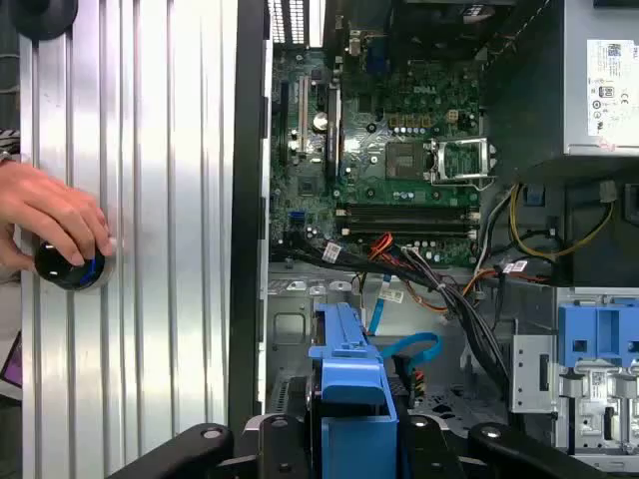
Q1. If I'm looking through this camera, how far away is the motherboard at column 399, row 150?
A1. I'd say 45 cm.

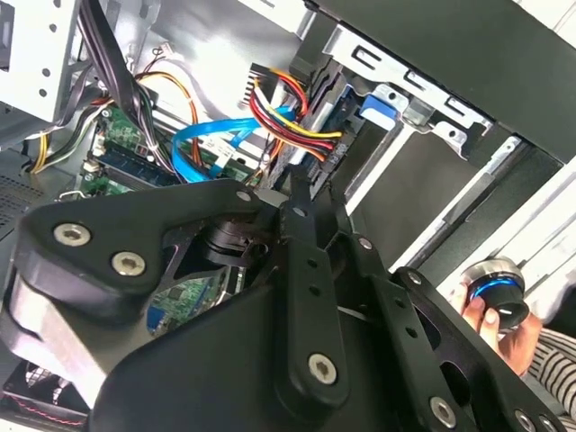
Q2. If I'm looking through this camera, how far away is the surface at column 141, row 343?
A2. I'd say 7 cm.

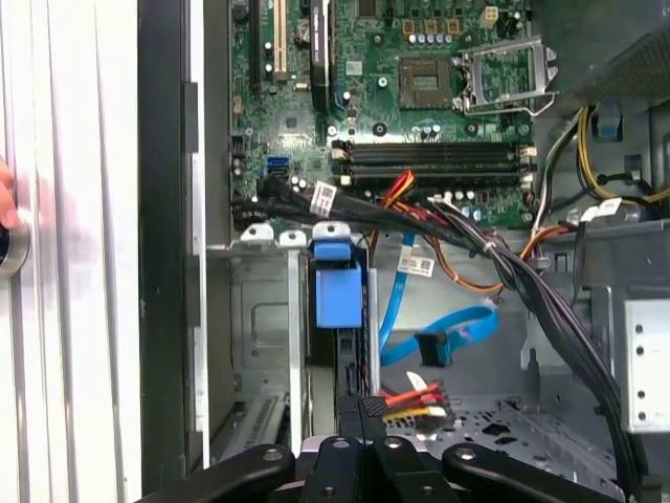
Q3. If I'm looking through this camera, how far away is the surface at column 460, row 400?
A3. I'd say 35 cm.

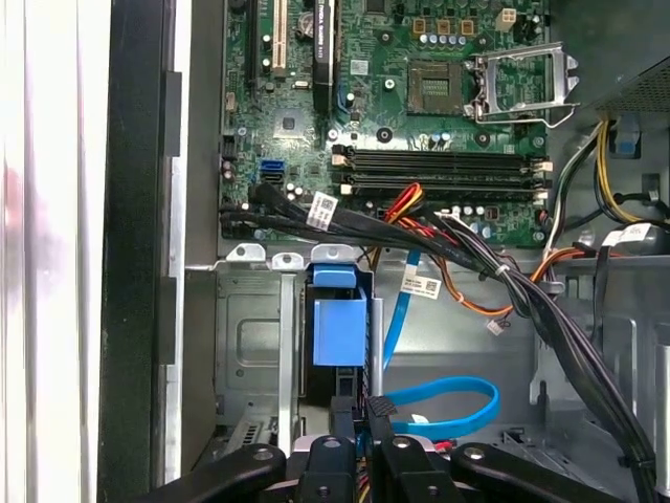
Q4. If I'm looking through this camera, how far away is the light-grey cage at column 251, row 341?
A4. I'd say 32 cm.

